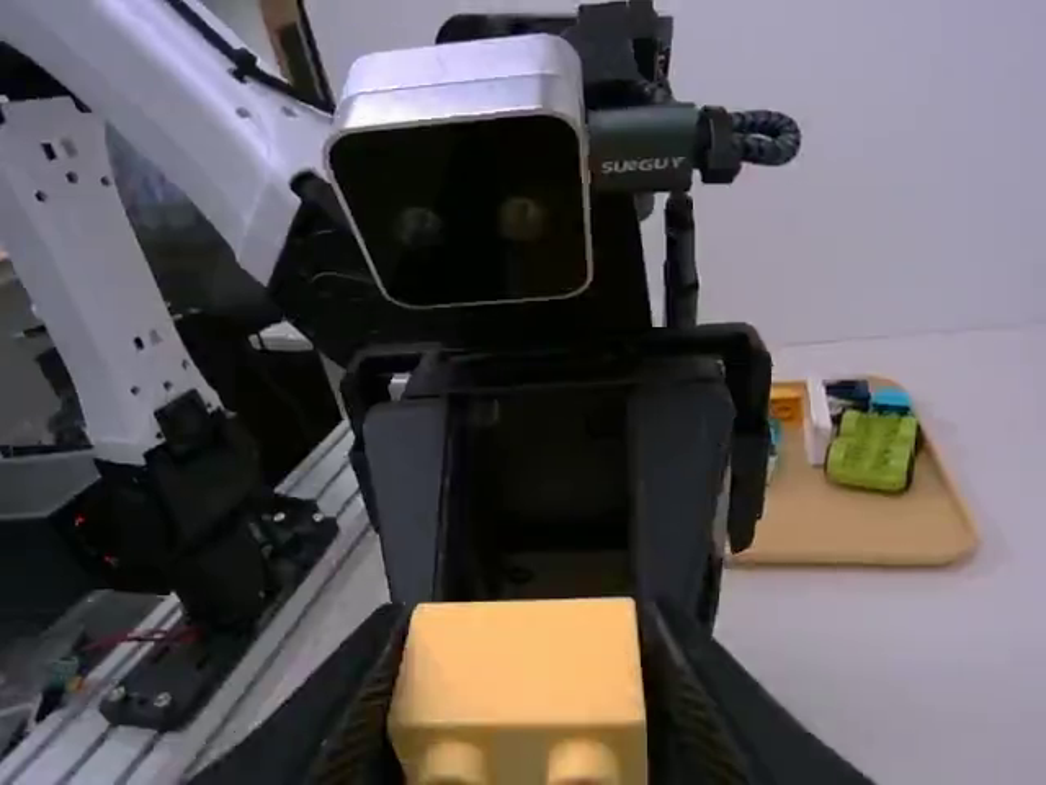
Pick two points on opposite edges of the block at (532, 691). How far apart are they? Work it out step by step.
True size ≈ 3.0 cm
Endpoints: (394, 691), (643, 691)
Size in the image = 643 - 394 = 249 px
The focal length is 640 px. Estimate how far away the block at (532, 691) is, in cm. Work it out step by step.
Depth = focal length · true size / size in the image = 640 · 3.0 / 249 = 7.7 cm
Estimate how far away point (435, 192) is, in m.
0.105
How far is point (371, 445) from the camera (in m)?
0.129
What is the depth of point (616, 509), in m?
0.154
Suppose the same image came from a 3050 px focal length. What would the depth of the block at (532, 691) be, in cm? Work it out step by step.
Depth = focal length · true size / size in the image = 3050 · 3.0 / 249 = 36.7 cm
